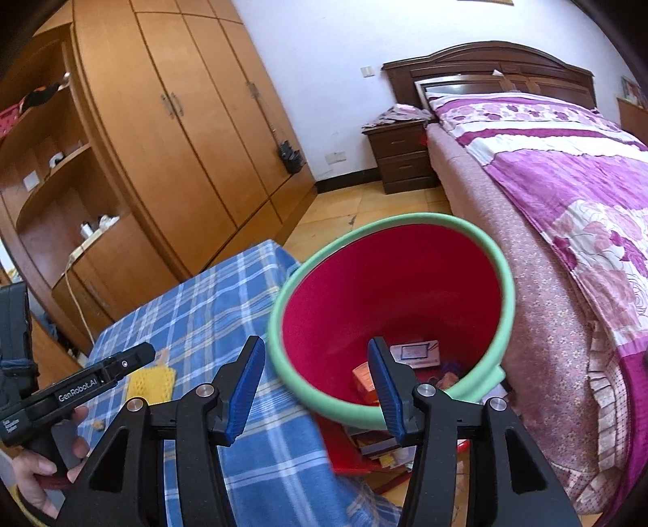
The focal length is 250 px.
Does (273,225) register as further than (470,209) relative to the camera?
Yes

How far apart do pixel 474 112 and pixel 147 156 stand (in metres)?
1.748

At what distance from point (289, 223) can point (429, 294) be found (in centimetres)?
154.7

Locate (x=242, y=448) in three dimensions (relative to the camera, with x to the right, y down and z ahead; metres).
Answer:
(-0.068, 0.152, 0.178)

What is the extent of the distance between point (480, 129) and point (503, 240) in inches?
34.59

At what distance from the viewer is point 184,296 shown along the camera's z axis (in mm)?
449

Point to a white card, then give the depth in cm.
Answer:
[417, 353], 40.0 cm

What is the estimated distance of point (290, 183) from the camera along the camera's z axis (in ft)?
5.968

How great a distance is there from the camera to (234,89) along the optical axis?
1.224m

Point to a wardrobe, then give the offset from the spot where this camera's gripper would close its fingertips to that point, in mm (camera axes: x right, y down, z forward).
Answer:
[170, 134], offset (-674, -688, 727)

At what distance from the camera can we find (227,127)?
119.8cm

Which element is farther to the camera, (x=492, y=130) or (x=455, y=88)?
(x=455, y=88)

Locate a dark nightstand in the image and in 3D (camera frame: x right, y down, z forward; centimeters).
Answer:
(400, 158), at (58.0, -84.1, 155.9)

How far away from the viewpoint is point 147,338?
382 millimetres

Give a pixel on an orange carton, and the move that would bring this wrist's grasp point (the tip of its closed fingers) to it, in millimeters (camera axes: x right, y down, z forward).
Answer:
(362,381), offset (66, 121, 227)

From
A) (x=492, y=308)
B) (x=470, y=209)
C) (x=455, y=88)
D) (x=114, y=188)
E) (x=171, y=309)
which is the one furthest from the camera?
(x=455, y=88)

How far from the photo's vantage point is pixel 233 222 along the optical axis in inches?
49.12

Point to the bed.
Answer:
[567,202]

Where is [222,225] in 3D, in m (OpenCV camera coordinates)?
(-0.483, -0.262, 1.174)

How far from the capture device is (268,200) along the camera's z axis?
5.069 feet

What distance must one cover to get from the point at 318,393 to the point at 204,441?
0.135 metres

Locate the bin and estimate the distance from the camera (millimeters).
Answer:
(283, 336), 244 millimeters

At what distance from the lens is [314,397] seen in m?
0.176
